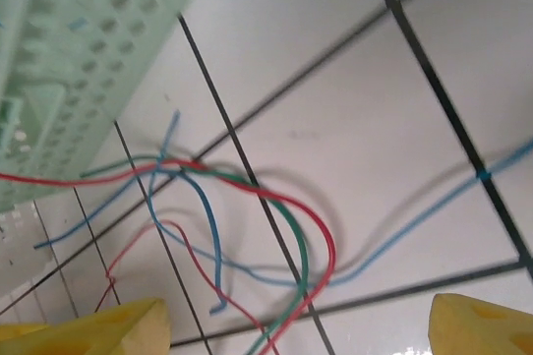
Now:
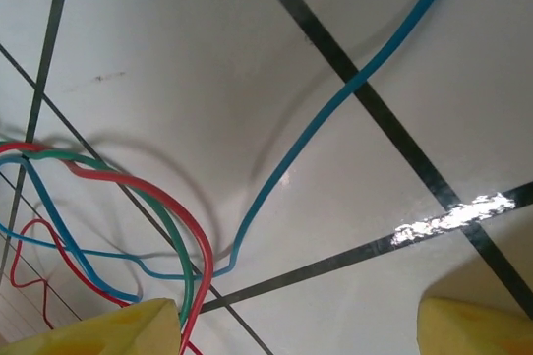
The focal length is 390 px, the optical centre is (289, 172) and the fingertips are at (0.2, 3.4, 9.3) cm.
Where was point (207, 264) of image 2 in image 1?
[329, 271]
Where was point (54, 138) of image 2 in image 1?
[221, 164]
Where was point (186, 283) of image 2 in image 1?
[299, 286]
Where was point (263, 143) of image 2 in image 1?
[403, 199]
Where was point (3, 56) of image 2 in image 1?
[213, 101]
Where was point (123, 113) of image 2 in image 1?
[299, 159]
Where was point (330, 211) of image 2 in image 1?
[439, 249]
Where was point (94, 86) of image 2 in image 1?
[286, 139]
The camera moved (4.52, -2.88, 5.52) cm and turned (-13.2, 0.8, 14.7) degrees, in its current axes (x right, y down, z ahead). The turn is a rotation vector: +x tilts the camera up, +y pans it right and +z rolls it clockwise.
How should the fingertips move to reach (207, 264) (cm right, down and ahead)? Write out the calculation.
Match in image 1: (329, 271)
Lens distortion: small
Corrected for the turn = (329, 271) rotated by (13.2, -0.8, -14.7) degrees = (334, 168)
Shift in x = 334 − 207 = 127 px
Pixels from centre = 334 − 289 = 45 px
Depth = (focal length × move right − pixels from centre × move ahead) ÷ shift = (390 × 4.52 − 45 × 5.52) ÷ 127 = (1762.8 − 248.4) ÷ 127 = 1514.4 ÷ 127 = 11.9 cm
Right of the camera = (x − centre x) × depth ÷ focal length = (207 − 289) × 11.9 ÷ 390 = -2.5 cm
Down from the camera = (y − centre y) × depth ÷ focal length = (264 − 172) × 11.9 ÷ 390 = 2.8 cm
Offset = (right, down, depth) − fingertips = (-2.5, 2.8, 11.9) − (0.2, 3.4, 9.3) = (-2.7, -0.6, 2.6) cm
Between the fingers? no
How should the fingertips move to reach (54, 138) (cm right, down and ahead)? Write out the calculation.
Match in image 1: (221, 164)
Lens distortion: small
Corrected for the turn = (221, 164) rotated by (13.2, -0.8, -14.7) degrees = (202, 92)
Shift in x = 202 − 54 = 148 px
Pixels from centre = 202 − 289 = -87 px
Depth = (focal length × move right − pixels from centre × move ahead) ÷ shift = (390 × 4.52 − (-87) × 5.52) ÷ 148 = (1762.8 − (-480.24)) ÷ 148 = 2243.04 ÷ 148 = 15.2 cm
Right of the camera = (x − centre x) × depth ÷ focal length = (54 − 289) × 15.2 ÷ 390 = -9.2 cm
Down from the camera = (y − centre y) × depth ÷ focal length = (138 − 172) × 15.2 ÷ 390 = -1.3 cm
Offset = (right, down, depth) − fingertips = (-9.2, -1.3, 15.2) − (0.2, 3.4, 9.3) = (-9.4, -4.7, 5.9) cm
Between the fingers? no
